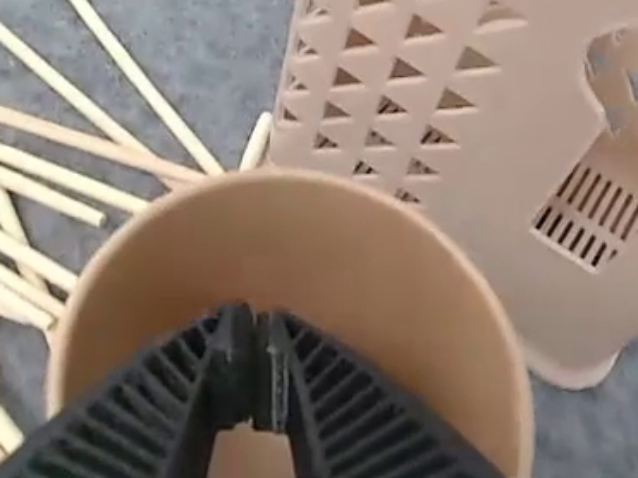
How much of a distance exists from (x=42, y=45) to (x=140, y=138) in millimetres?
54

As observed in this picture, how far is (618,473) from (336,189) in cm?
15.7

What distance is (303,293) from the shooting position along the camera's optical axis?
6.83 inches

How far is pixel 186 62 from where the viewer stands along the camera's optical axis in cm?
29.1

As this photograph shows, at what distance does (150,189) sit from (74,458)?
177 millimetres

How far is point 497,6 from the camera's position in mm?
176

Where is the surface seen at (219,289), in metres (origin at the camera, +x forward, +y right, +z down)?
(0.167, -0.021, 0.011)

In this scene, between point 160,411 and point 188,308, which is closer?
point 160,411

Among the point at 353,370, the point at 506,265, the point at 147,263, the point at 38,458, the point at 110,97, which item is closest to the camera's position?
the point at 38,458

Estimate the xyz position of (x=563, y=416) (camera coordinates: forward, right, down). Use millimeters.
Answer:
(253, 77, 56)

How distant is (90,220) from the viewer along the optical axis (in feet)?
0.812

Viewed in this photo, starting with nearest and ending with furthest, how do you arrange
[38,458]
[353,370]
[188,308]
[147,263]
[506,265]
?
[38,458], [353,370], [147,263], [188,308], [506,265]

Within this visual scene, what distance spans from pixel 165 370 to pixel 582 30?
0.111 metres

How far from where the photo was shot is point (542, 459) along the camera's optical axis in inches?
9.63

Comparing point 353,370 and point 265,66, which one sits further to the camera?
point 265,66

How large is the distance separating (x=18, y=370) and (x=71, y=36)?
128mm

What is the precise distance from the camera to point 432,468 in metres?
0.093

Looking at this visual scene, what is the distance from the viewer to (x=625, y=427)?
255mm

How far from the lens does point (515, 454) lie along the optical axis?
0.422 ft

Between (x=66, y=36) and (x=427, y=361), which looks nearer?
(x=427, y=361)

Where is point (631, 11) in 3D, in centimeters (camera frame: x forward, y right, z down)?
(15.1, 6.2, -4.5)

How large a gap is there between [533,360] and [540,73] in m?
0.113

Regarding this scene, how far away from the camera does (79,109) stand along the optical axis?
27.0 centimetres
